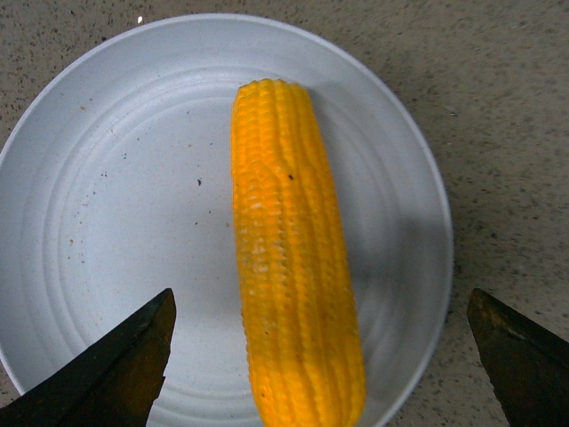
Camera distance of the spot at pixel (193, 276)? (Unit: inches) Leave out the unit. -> 7.2
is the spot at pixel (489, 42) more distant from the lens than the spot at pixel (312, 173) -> yes
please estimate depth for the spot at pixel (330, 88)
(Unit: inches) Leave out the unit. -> 6.7
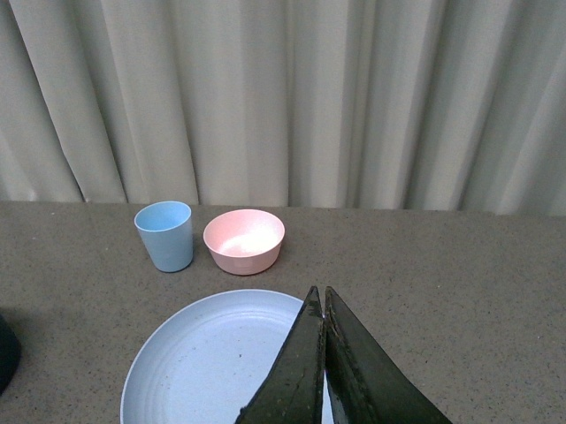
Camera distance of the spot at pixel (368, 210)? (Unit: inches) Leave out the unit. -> 25.9
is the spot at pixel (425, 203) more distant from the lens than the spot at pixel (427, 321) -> yes
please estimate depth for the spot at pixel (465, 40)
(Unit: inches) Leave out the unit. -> 20.5
